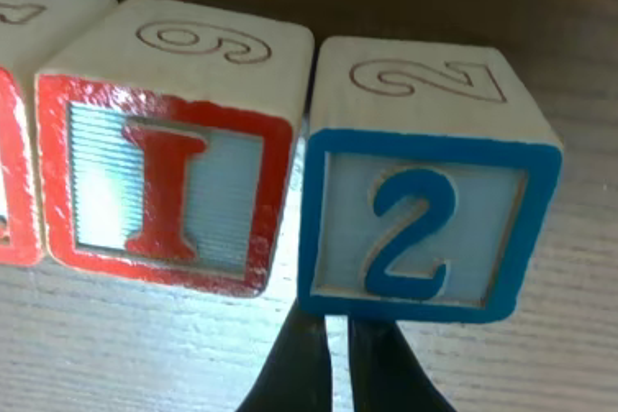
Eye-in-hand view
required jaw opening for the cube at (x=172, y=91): 2.9 cm
